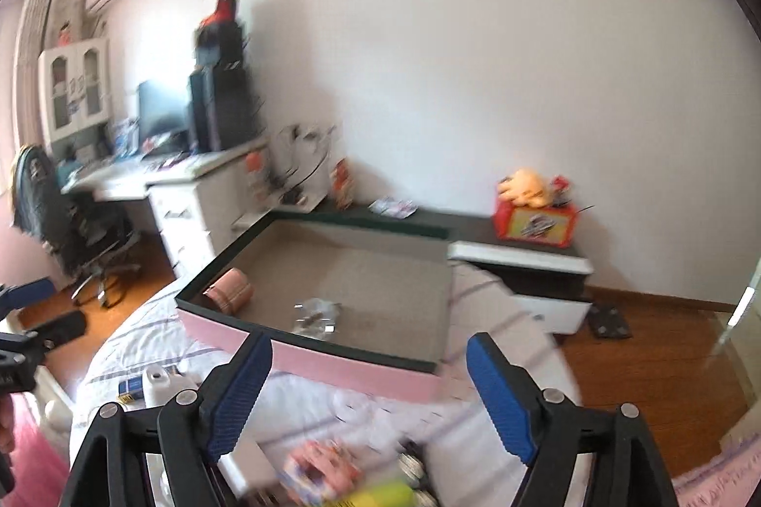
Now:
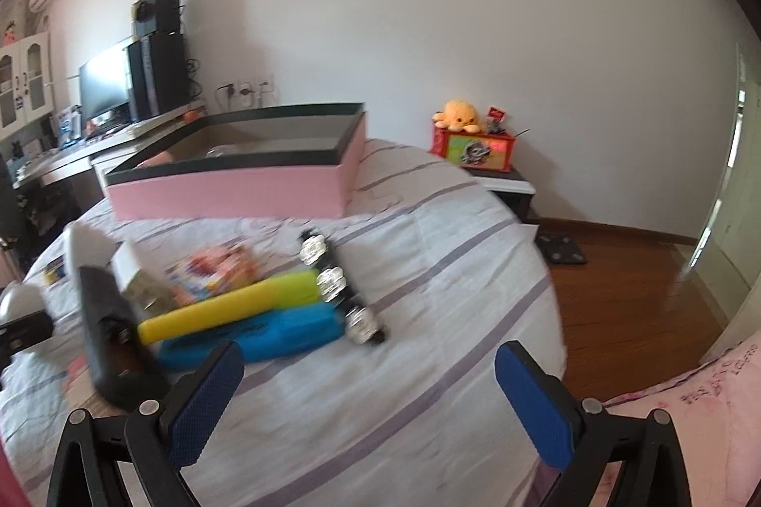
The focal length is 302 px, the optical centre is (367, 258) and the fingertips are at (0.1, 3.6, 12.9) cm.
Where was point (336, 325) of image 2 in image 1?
out of view
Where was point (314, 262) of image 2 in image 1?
[413, 482]
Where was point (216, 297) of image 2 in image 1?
out of view
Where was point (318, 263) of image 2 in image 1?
[416, 485]
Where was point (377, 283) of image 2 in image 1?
[458, 491]
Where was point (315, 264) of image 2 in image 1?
[413, 486]
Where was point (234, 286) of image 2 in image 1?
[342, 494]
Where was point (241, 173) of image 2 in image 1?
[335, 358]
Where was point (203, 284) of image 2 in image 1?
[315, 493]
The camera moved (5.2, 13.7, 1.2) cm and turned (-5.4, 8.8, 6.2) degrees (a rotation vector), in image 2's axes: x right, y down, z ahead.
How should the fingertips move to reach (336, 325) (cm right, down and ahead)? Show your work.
In image 1: out of view, so can't triangulate
Estimated depth ≈ 14.7 cm
Right of the camera = (x - centre x) * depth / focal length = (336 - 367) * 14.7 / 302 = -1.5 cm
Down from the camera = (y - centre y) * depth / focal length = (325 - 258) * 14.7 / 302 = 3.3 cm
From the fingertips = (right, down, depth) - fingertips = (-1.5, 3.3, 14.7) - (0.1, 3.6, 12.9) = (-1.6, -0.3, 1.8) cm
If I closed now, would that point be between the fingertips? no
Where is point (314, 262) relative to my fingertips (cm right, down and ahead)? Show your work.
In image 1: (413, 482)
Lens distortion: too large to triangulate
Estimated depth ≈ 18.0 cm
Right of the camera = (x - centre x) * depth / focal length = (314 - 367) * 18.0 / 302 = -3.2 cm
Down from the camera = (y - centre y) * depth / focal length = (262 - 258) * 18.0 / 302 = 0.2 cm
From the fingertips = (right, down, depth) - fingertips = (-3.2, 0.2, 18.0) - (0.1, 3.6, 12.9) = (-3.3, -3.4, 5.1) cm
If I closed now, would that point be between the fingertips? no
